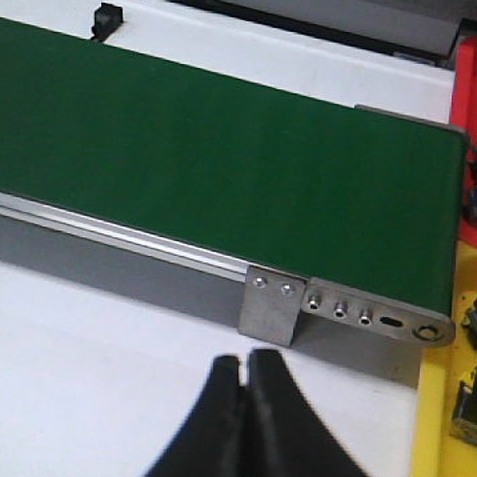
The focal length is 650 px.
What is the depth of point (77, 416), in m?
0.365
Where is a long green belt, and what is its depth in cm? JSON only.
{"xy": [233, 179], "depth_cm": 39.2}
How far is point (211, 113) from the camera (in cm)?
42.7
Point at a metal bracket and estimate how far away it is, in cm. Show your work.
Pixel: (271, 292)
Endpoints: (245, 299), (298, 313)
Size in pixels = sqrt((298 - 245)^2 + (313 - 299)^2) = 55 px
True size ≈ 3.1 cm
Distance = focal length * true size / size in pixels = 650 * 3.1 / 55 = 36.6 cm
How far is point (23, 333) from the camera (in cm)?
39.4
